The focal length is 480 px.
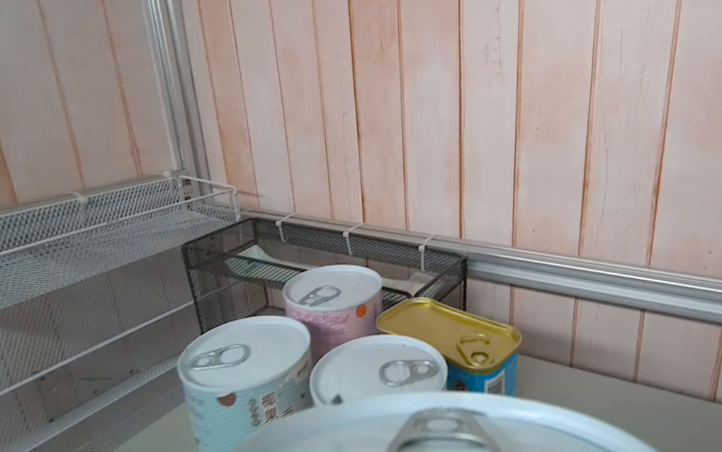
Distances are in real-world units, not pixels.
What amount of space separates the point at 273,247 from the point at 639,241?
459 millimetres

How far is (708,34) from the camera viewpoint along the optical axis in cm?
36.3

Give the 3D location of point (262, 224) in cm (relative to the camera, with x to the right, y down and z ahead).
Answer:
(-12.6, -0.1, 67.1)

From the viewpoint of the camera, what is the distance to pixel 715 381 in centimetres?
41.7

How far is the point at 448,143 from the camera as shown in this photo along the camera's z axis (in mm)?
531

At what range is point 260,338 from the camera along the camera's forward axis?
31.1 cm

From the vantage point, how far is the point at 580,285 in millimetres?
441

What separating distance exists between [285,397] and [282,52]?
1.520 ft

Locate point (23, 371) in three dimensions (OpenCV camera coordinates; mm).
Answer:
(-380, 159, 617)

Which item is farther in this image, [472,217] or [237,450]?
[472,217]

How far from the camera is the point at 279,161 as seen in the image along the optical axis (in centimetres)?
67.9

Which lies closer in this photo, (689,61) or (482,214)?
(689,61)

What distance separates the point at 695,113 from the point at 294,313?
375 millimetres

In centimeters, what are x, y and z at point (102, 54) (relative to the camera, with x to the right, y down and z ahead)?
(-31.2, -19.9, 65.9)

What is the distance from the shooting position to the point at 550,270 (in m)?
0.46

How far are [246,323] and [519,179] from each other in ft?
1.02

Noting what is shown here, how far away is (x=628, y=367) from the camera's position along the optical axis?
467mm

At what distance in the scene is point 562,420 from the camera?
0.273 ft

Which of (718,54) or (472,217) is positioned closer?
(718,54)

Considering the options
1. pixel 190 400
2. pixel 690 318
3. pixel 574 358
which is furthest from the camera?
pixel 574 358

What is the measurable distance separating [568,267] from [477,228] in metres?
0.12

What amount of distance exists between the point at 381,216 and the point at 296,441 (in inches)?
20.48

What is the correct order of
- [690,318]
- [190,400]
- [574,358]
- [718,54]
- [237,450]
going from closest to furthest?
[237,450]
[190,400]
[718,54]
[690,318]
[574,358]
